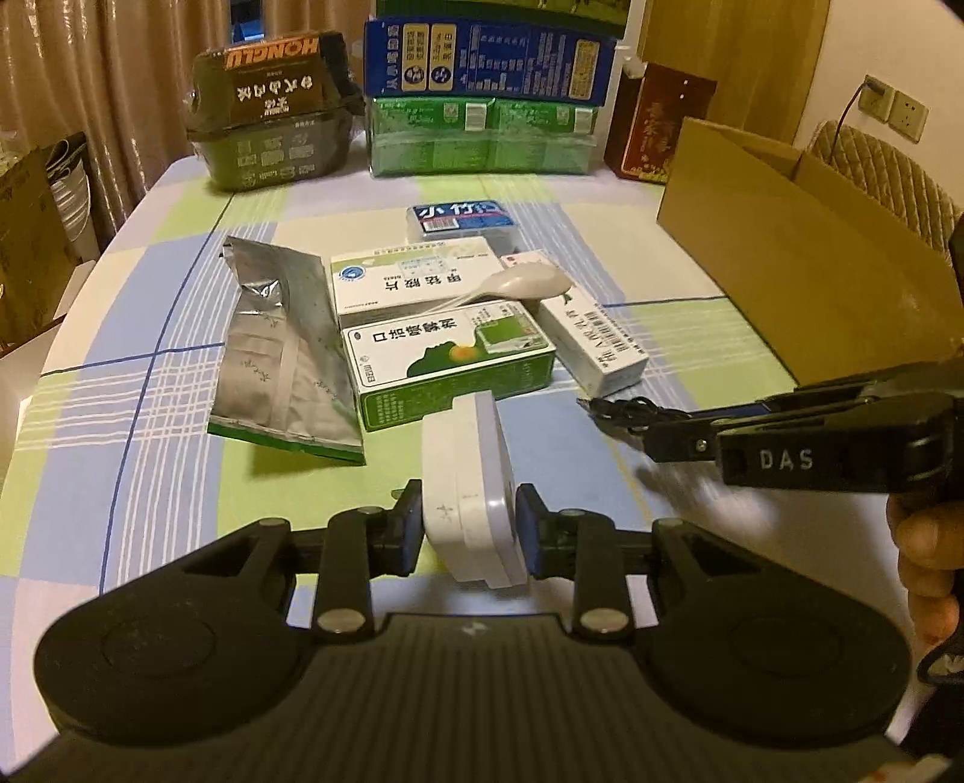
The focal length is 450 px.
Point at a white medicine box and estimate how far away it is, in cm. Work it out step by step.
Position in the image: (416, 274)
Edges: (331, 292), (501, 264)
Apparent size = √((501 − 331)² + (292 − 264)²) = 172 px
Real size ≈ 11.9 cm
Distance from the camera = focal length × real size ÷ apparent size = 450 × 11.9 ÷ 172 = 31.1 cm
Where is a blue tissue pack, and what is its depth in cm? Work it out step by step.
Position in the image: (464, 220)
Edges: (407, 214), (519, 231)
Apparent size = √((519 − 407)² + (231 − 214)²) = 113 px
Real size ≈ 9.2 cm
Distance from the camera = focal length × real size ÷ apparent size = 450 × 9.2 ÷ 113 = 36.6 cm
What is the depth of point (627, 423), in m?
0.22
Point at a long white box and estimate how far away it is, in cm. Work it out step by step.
Position in the image: (594, 338)
Edges: (549, 299), (629, 386)
Apparent size = √((629 − 549)² + (386 − 299)²) = 118 px
Real size ≈ 7.5 cm
Distance from the camera = focal length × real size ÷ apparent size = 450 × 7.5 ÷ 118 = 28.6 cm
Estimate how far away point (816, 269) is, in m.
0.25
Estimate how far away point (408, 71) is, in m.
0.38
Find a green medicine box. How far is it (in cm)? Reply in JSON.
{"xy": [446, 362], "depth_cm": 23.9}
